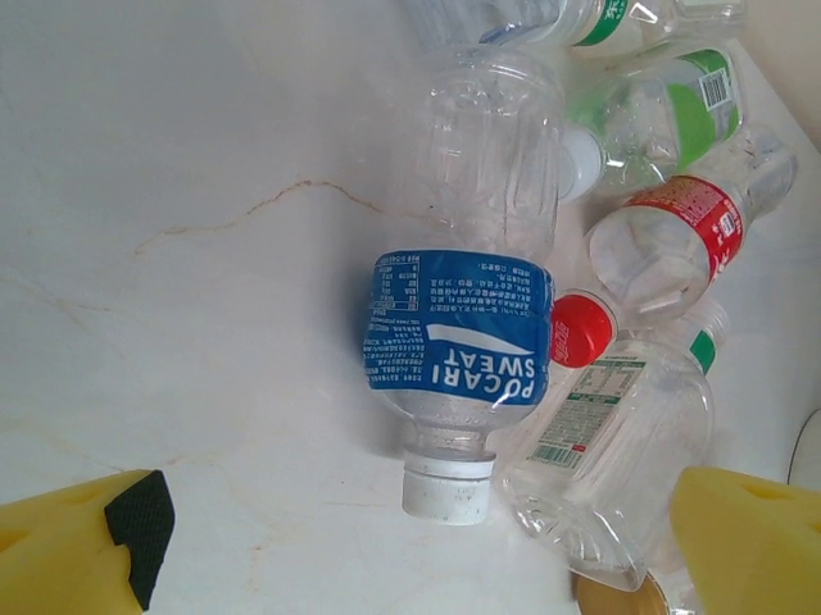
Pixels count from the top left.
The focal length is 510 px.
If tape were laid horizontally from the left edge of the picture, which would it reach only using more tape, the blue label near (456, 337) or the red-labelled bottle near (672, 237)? the red-labelled bottle
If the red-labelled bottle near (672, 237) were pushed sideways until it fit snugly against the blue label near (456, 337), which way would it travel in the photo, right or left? left
